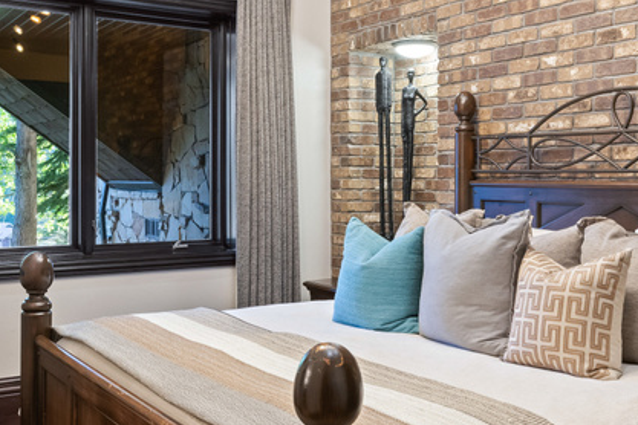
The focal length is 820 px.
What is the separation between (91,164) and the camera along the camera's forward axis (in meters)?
4.25

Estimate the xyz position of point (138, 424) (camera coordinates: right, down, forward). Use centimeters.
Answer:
(-42, 50, 196)

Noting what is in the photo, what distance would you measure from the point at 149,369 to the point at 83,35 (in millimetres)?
2487

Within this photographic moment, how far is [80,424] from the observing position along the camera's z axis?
2.42 m

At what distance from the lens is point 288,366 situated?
7.37 feet

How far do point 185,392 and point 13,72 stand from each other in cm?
266

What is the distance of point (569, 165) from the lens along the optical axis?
3.37 metres

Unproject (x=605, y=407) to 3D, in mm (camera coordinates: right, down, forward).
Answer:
(649, 441, 1832)

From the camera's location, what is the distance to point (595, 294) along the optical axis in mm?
2159

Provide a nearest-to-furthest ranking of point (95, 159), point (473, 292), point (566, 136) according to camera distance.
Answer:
point (473, 292) < point (566, 136) < point (95, 159)

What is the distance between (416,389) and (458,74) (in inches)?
91.1

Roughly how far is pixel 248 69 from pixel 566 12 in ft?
5.86

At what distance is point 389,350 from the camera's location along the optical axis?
2458 millimetres

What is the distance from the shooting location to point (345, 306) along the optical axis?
2891 mm

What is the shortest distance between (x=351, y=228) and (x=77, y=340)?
105 centimetres

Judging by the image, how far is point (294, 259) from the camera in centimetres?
464

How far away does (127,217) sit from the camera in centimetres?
442

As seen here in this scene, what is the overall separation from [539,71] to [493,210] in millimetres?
647

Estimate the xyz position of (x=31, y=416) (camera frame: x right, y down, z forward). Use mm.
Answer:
(-942, 670, 2743)

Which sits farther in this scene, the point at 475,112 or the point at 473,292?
the point at 475,112

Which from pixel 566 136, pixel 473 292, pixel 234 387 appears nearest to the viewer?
pixel 234 387

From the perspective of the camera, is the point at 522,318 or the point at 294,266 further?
the point at 294,266

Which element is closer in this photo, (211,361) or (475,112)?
(211,361)
